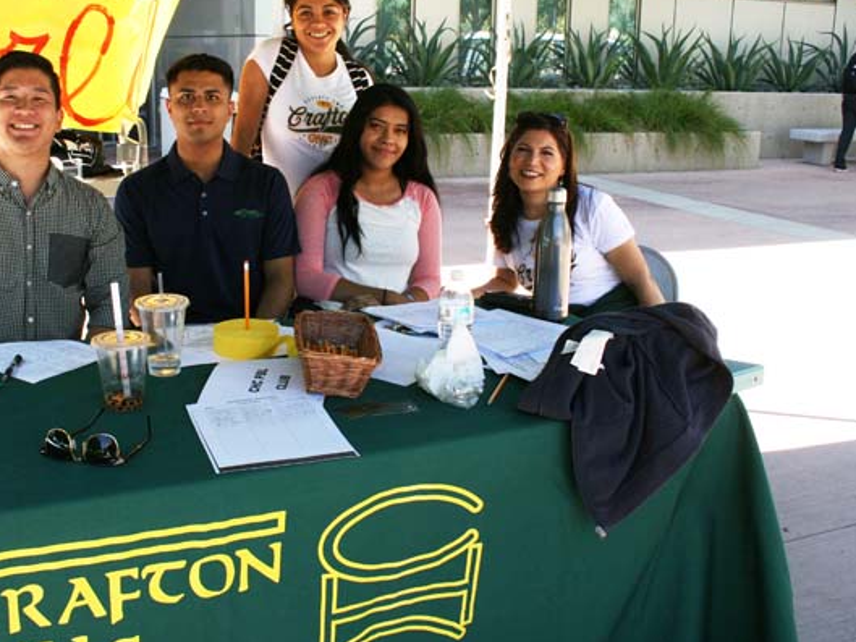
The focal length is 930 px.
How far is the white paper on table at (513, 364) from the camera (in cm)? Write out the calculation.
Edge pixels: (481, 355), (550, 353)
Physical span ≈ 16.6 cm
Span in the image = √((550 − 481)² + (355 − 353)²) = 69 px
Distance from the camera = focal length × physical span / span in the image = 930 × 16.6 / 69 = 223.7 cm
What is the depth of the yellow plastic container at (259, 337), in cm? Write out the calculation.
Edge pixels: (212, 342), (292, 334)
Physical span ≈ 20.1 cm
Span in the image = √((292 − 212)² + (342 − 334)²) = 80 px
Distance from the camera = focal length × physical span / span in the image = 930 × 20.1 / 80 = 233.7 cm
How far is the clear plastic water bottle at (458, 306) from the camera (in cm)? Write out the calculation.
Edge pixels: (446, 270), (446, 340)
Physical span ≈ 17.6 cm
Span in the image = 340 − 270 = 70 px
Distance from the camera = focal length × physical span / span in the image = 930 × 17.6 / 70 = 233.8 cm
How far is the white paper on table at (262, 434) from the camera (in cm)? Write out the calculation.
Edge pixels: (186, 408), (358, 454)
Physical span ≈ 35.2 cm
Span in the image = √((358 − 186)² + (454 − 408)²) = 178 px
Distance from the camera = focal length × physical span / span in the image = 930 × 35.2 / 178 = 183.9 cm
